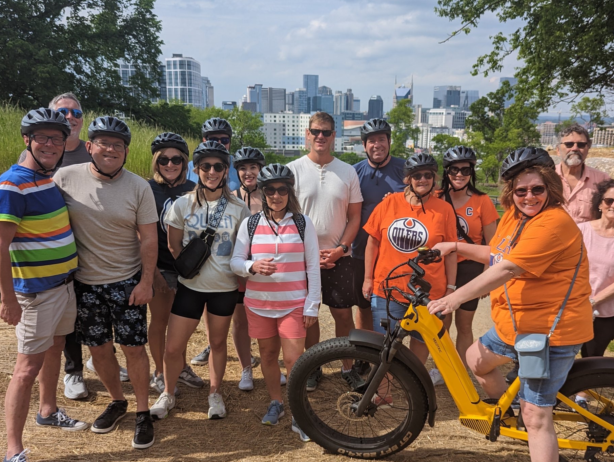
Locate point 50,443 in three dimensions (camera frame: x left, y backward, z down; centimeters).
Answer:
(177, -367, 148)

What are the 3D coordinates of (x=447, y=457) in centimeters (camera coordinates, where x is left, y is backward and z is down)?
(-99, -354, 160)

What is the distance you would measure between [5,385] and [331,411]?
2.81 metres

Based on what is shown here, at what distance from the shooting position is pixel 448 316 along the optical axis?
165 inches

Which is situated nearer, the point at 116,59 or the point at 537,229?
the point at 537,229

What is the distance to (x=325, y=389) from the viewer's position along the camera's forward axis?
4.15 m

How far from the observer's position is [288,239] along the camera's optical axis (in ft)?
12.0

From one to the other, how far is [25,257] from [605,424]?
142 inches

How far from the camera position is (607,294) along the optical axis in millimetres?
3601

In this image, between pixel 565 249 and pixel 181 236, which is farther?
pixel 181 236

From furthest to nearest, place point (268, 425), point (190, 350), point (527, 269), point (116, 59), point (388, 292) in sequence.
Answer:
point (116, 59)
point (190, 350)
point (268, 425)
point (388, 292)
point (527, 269)

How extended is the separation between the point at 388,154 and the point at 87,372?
3414 mm

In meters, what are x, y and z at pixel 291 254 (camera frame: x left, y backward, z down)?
(0.10, -3.64, 0.17)

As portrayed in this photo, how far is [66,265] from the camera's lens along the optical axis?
3415 millimetres

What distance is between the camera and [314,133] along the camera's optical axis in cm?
431

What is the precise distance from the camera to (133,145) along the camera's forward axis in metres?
12.9

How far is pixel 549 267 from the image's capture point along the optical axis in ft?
8.61

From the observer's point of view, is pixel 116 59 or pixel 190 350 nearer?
pixel 190 350

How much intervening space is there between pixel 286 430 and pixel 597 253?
8.79ft

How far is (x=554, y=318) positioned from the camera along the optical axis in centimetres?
264

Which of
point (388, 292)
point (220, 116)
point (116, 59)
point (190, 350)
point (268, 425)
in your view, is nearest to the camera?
point (388, 292)

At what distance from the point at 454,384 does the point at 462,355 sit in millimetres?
1386

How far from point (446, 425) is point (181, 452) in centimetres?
202
